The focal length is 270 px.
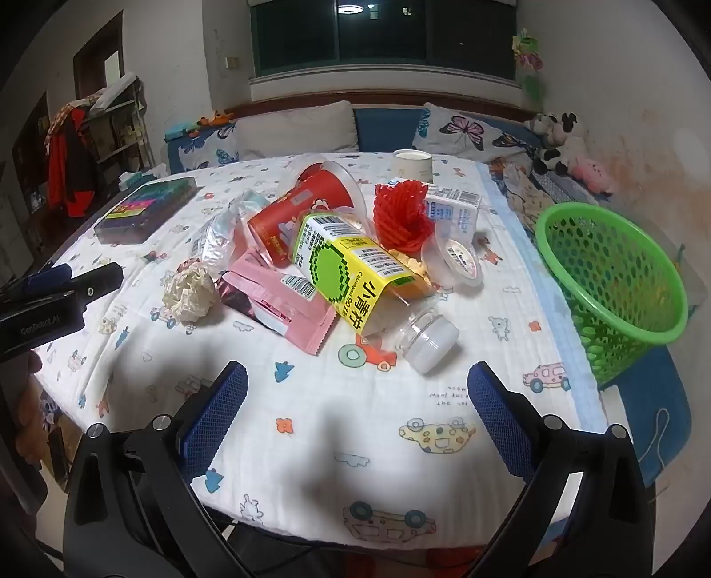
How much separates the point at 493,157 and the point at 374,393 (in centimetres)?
123.2

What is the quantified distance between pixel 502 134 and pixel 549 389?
1.279m

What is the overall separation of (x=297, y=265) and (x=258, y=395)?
119 mm

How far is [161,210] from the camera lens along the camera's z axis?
0.420 m

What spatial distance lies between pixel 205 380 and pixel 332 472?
0.125 meters

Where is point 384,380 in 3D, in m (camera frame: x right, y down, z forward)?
(0.020, 0.067, 0.191)

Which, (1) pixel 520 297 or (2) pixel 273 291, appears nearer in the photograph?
(2) pixel 273 291

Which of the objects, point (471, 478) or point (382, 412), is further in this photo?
point (382, 412)

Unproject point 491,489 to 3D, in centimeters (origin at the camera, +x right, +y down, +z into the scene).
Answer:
(8.5, 12.7, 12.3)

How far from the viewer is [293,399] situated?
0.181 meters

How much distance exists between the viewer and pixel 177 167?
51.95 inches

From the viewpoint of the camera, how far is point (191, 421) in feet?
0.213

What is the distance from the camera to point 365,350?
212 millimetres

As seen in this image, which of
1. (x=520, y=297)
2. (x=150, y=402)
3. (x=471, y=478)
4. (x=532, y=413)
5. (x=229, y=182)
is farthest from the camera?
(x=229, y=182)

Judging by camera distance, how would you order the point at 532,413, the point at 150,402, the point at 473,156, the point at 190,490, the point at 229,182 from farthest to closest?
the point at 473,156 > the point at 229,182 > the point at 150,402 > the point at 532,413 > the point at 190,490

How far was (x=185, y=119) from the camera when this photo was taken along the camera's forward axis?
4.208ft

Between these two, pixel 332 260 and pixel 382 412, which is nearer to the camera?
pixel 382 412

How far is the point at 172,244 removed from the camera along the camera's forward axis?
357 mm

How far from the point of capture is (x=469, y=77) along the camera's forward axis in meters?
1.403

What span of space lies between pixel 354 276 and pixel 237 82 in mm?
2142

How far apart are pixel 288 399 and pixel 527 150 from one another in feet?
4.644

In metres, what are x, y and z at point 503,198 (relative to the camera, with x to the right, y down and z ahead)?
(0.253, -0.154, 0.408)

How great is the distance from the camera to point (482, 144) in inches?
40.26
